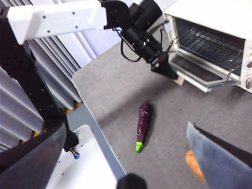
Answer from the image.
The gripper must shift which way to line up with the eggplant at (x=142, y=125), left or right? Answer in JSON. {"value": "right"}
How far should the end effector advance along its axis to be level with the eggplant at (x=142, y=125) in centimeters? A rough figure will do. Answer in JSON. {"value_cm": 38}
